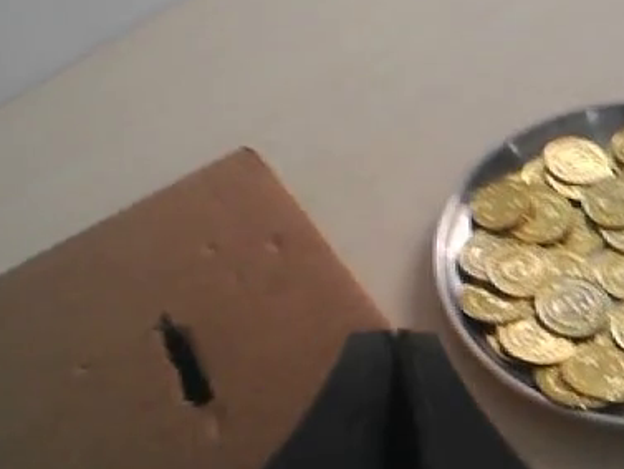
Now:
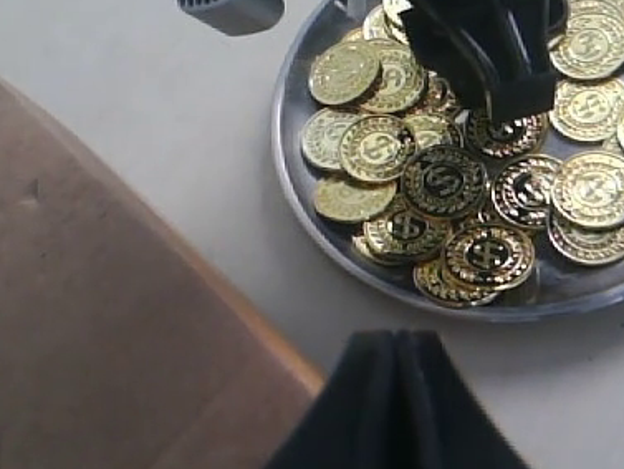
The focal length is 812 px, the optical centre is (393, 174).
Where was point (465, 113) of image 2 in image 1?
[601, 255]
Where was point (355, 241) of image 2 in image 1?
[488, 338]
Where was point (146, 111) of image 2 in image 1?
[336, 207]
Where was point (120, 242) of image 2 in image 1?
[331, 287]
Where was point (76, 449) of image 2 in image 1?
[281, 423]
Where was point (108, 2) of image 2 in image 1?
[321, 118]
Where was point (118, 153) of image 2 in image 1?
hidden
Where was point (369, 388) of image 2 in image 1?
on the gripper
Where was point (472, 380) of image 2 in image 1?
out of view
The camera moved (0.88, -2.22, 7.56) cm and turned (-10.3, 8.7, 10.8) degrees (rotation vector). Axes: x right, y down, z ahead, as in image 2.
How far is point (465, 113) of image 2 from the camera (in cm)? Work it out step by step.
In image 1: (601, 255)
Lens distortion: small
With the camera's turn undone = (601, 255) rotated by (10.3, -8.7, -10.8) degrees = (472, 81)
Shift in y = 81 - 113 = -32 px
Pixels from centre = 81 - 174 = -93 px
Depth = (focal length * move down - pixels from centre * move ahead) / shift = (812 * (-2.22) - (-93) * 7.56) / (-32) = (-1802.64 - (-703.08)) / (-32) = -1099.56 / (-32) = 34.4 cm
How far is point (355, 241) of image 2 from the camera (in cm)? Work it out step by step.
In image 1: (488, 338)
Lens distortion: small
With the camera's turn undone = (488, 338) rotated by (10.3, -8.7, -10.8) degrees = (379, 181)
Shift in y = 181 - 241 = -60 px
Pixels from centre = 181 - 174 = 7 px
Depth = (focal length * move down - pixels from centre * move ahead) / shift = (812 * (-2.22) - 7 * 7.56) / (-60) = (-1802.64 - 52.92) / (-60) = -1855.56 / (-60) = 30.9 cm
